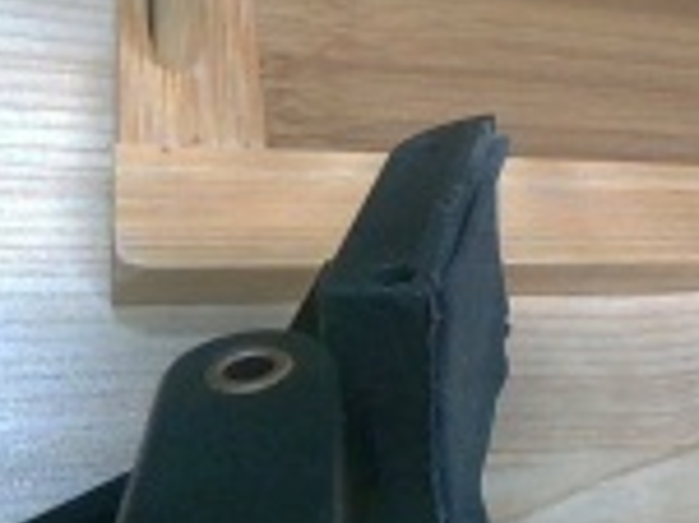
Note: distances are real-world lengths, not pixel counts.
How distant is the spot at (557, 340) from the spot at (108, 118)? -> 76 millimetres
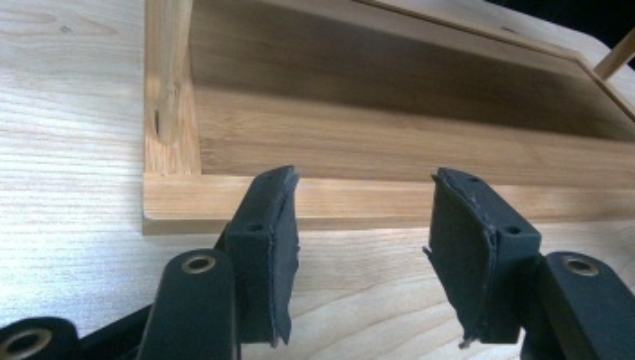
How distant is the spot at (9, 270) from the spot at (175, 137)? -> 68 millimetres
